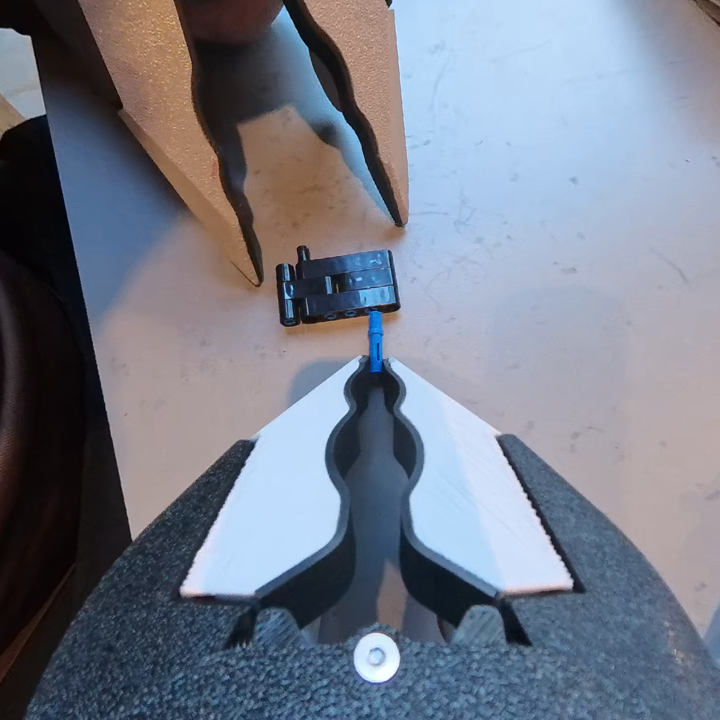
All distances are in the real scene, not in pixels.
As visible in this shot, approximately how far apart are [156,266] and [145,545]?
0.456ft

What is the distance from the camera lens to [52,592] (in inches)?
8.67

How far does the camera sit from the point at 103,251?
183mm

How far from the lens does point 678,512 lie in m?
0.127

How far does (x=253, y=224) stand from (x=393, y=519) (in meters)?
0.135

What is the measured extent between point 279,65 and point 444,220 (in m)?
0.114

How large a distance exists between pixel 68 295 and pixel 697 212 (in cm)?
34.8

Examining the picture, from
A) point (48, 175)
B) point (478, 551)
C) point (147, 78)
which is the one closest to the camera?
point (478, 551)

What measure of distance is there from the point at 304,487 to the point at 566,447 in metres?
0.104

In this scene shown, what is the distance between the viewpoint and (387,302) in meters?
0.157

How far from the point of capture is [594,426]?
0.140m

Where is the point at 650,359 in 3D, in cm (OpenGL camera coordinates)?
(11.1, 0.0, -14.6)

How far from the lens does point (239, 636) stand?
0.182ft

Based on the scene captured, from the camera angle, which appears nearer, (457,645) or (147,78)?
(457,645)

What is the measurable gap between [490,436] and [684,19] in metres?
0.236

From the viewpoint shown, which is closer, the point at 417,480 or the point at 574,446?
the point at 417,480

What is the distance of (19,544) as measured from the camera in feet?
0.658

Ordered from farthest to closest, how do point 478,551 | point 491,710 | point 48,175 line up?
point 48,175 > point 478,551 > point 491,710

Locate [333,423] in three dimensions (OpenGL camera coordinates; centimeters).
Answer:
(-0.6, -1.7, -10.0)

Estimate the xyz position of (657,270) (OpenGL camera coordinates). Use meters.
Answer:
(0.119, 0.035, -0.157)

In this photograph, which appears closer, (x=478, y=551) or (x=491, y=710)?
(x=491, y=710)

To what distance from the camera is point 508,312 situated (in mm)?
158

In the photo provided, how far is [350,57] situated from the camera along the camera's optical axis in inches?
5.49
